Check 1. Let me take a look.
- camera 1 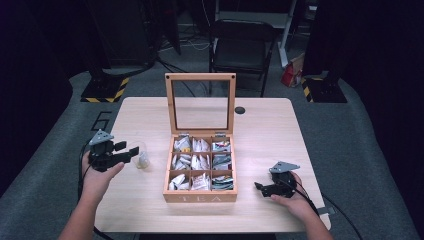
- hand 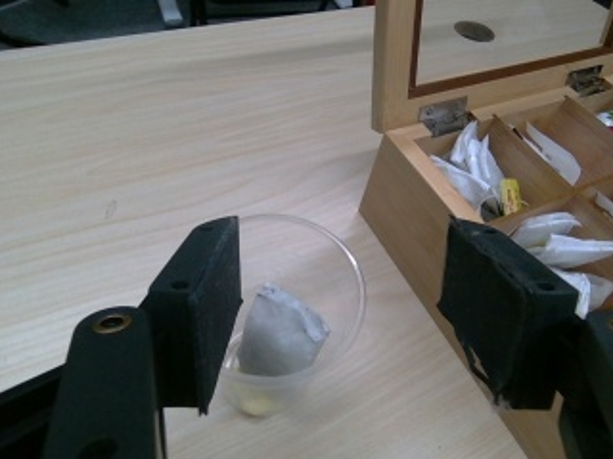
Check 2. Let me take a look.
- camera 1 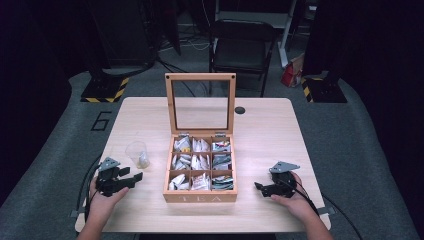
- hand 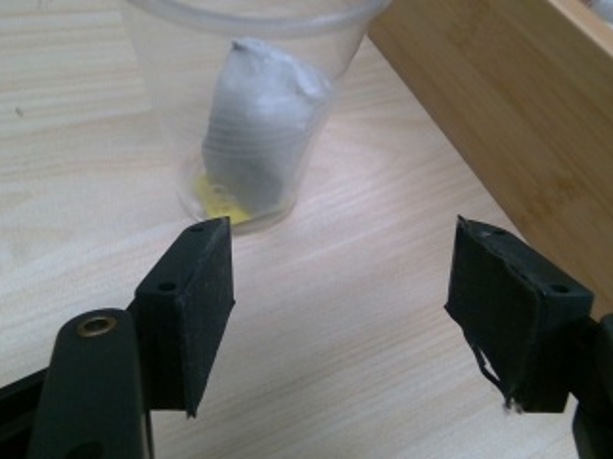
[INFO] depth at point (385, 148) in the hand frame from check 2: 7.8 inches
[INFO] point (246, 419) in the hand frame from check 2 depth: 5.0 inches
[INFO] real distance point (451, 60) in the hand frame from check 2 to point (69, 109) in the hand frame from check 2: 6.8 inches
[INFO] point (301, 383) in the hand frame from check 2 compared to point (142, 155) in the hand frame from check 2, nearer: point (301, 383) in the hand frame from check 2
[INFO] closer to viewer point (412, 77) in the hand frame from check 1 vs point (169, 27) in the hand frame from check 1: point (412, 77) in the hand frame from check 1
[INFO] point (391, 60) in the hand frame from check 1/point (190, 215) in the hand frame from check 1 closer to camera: point (391, 60) in the hand frame from check 1
